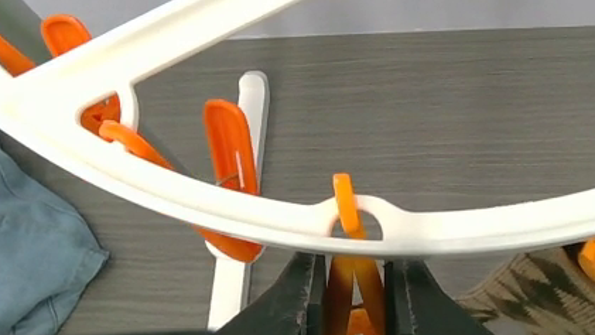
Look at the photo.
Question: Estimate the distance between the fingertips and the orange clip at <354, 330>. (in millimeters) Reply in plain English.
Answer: Looks like 21 mm.

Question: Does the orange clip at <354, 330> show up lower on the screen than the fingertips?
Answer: Yes.

